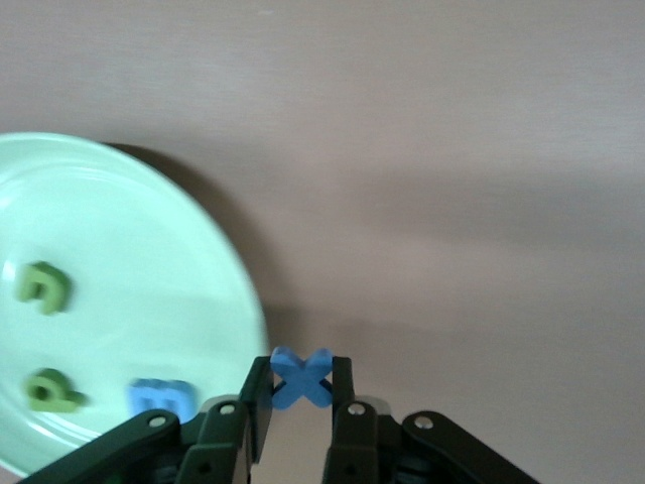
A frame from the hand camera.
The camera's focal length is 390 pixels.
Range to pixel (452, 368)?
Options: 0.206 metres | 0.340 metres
0.206 metres

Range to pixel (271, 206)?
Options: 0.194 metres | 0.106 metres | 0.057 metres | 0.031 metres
0.194 metres

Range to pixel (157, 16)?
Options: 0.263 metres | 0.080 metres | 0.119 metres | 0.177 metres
0.177 metres

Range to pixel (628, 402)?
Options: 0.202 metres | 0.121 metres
0.202 metres

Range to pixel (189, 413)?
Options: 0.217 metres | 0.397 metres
0.217 metres

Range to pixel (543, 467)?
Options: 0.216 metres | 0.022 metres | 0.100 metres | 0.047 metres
0.216 metres

